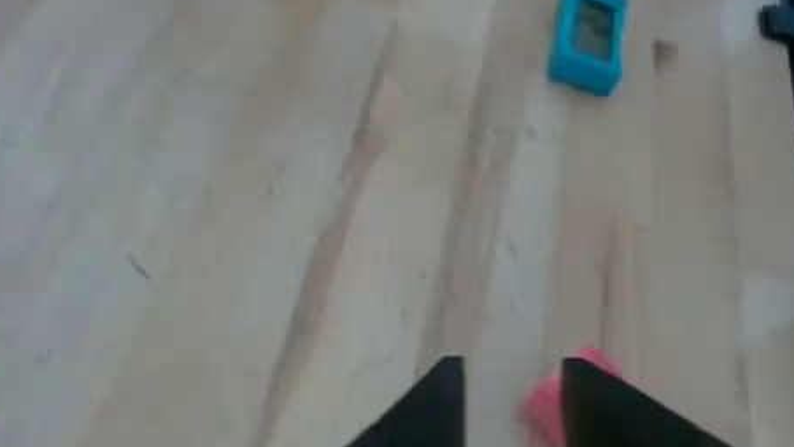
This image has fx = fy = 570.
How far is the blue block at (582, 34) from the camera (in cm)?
28.9
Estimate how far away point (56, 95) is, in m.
0.215
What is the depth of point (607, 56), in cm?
28.0
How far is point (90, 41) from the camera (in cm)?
22.9
